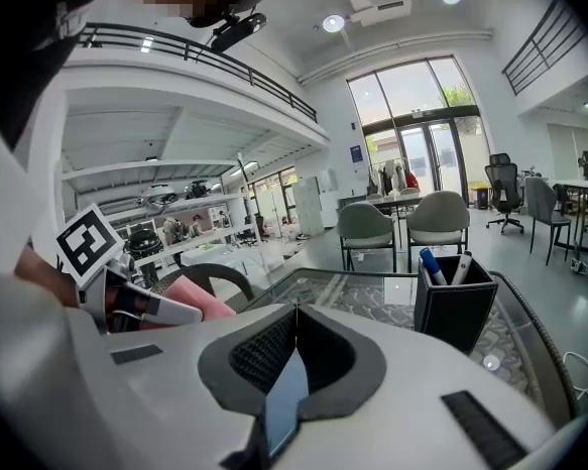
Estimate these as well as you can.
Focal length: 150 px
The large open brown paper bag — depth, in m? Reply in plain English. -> I can't find the large open brown paper bag in this picture.
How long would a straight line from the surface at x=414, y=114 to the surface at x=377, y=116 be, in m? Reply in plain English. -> The direct distance between the surface at x=414, y=114 and the surface at x=377, y=116 works out to 1.03 m.
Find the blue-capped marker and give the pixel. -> x=432, y=266
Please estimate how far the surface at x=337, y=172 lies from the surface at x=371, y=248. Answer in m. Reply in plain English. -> A string stretched from the surface at x=337, y=172 to the surface at x=371, y=248 would measure 3.76 m.
